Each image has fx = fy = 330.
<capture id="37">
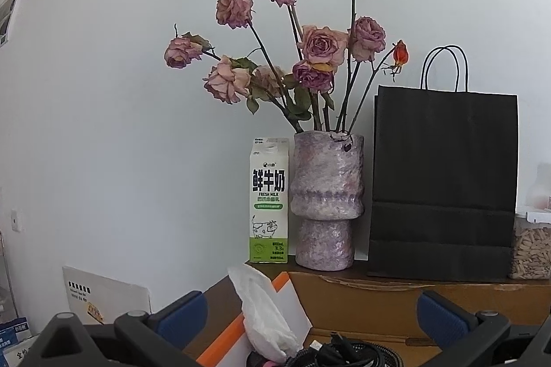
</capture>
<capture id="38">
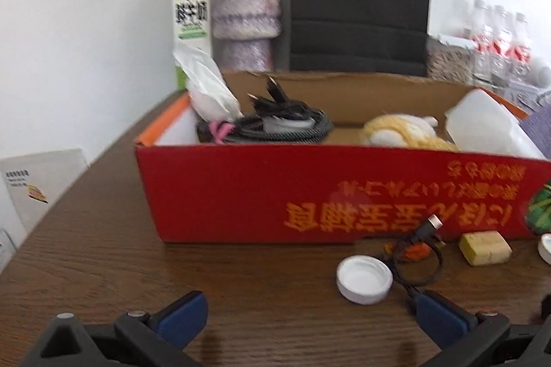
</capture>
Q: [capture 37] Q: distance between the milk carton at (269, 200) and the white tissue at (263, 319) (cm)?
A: 39.8 centimetres
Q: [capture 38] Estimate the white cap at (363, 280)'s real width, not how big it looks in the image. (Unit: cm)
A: 3.1 centimetres
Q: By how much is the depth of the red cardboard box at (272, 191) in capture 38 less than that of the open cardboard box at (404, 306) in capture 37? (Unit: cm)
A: 14.0 centimetres
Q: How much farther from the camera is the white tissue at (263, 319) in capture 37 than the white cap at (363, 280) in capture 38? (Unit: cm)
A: 3.6 centimetres
